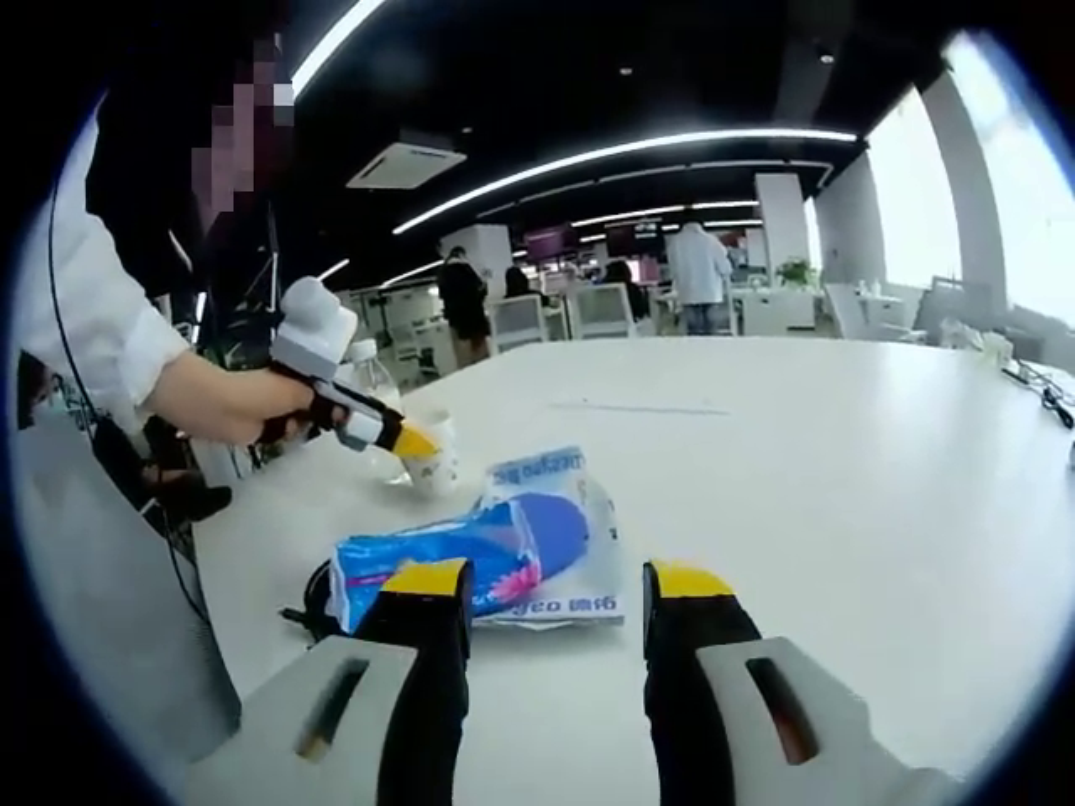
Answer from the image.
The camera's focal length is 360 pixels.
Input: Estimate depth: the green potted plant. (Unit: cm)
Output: Approximately 252.1 cm.
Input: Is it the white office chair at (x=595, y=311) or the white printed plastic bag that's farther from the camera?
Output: the white office chair
